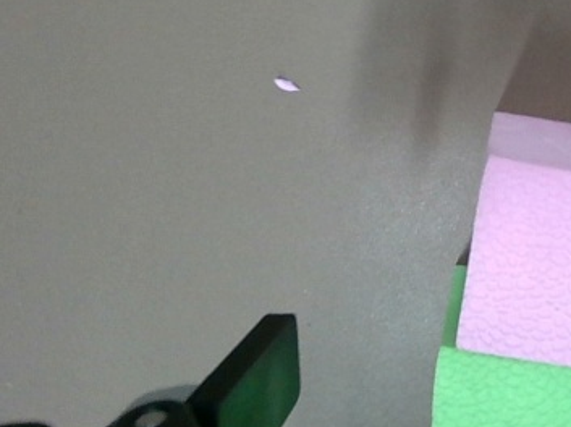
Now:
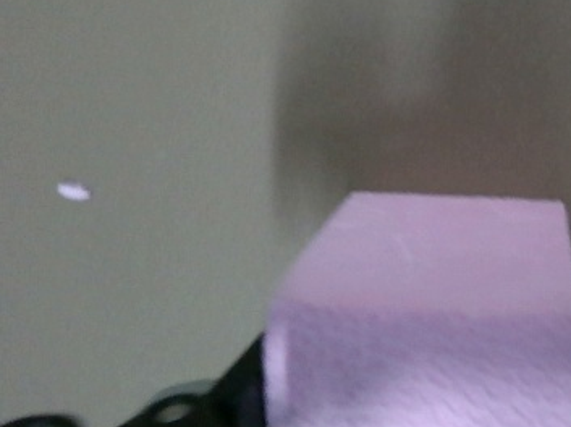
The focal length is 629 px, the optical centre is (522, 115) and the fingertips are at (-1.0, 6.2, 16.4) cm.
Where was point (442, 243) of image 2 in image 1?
out of view
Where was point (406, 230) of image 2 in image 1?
[551, 136]
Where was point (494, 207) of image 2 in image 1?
out of view
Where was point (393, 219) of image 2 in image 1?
[537, 129]
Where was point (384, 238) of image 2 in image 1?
[539, 138]
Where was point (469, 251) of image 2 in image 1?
out of view
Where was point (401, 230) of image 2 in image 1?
[548, 136]
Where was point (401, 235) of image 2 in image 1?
[550, 138]
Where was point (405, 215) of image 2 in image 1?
[544, 129]
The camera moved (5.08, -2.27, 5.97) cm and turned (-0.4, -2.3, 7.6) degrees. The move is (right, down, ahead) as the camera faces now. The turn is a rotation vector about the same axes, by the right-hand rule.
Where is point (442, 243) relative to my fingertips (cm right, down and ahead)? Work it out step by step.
Same point in image 1: out of view, so can't triangulate
Depth ≈ 14.5 cm
Right of the camera = (x − centre x) × depth ÷ focal length = (442 − 522) × 14.5 ÷ 629 = -1.8 cm
Down from the camera = (y − centre y) × depth ÷ focal length = (243 − 115) × 14.5 ÷ 629 = 3.0 cm
From the fingertips = (right, down, depth) − fingertips = (-1.8, 3.0, 14.5) − (-1.0, 6.2, 16.4) = (-0.8, -3.2, -1.9) cm
Between the fingers? no
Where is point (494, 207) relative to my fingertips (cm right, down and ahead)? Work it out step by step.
Same point in image 1: out of view, so can't triangulate
Depth ≈ 16.9 cm
Right of the camera = (x − centre x) × depth ÷ focal length = (494 − 522) × 16.9 ÷ 629 = -0.8 cm
Down from the camera = (y − centre y) × depth ÷ focal length = (207 − 115) × 16.9 ÷ 629 = 2.5 cm
From the fingertips = (right, down, depth) − fingertips = (-0.8, 2.5, 16.9) − (-1.0, 6.2, 16.4) = (0.2, -3.7, 0.5) cm
Between the fingers? no
